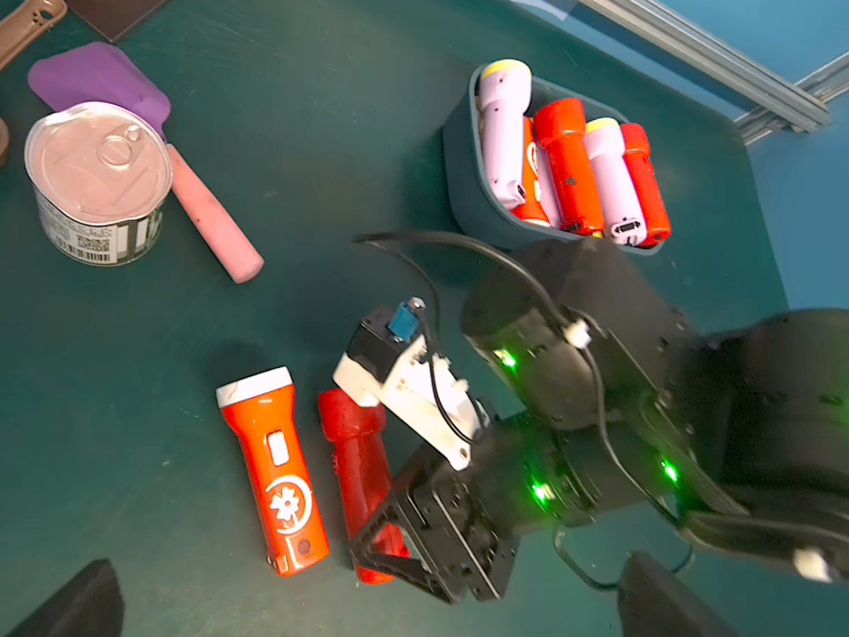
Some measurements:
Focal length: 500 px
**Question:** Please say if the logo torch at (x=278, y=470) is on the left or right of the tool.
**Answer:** left

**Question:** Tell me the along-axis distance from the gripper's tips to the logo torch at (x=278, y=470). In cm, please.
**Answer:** 15.9 centimetres

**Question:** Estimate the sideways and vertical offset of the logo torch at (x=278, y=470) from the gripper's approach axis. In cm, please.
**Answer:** left by 5.6 centimetres and down by 15.1 centimetres

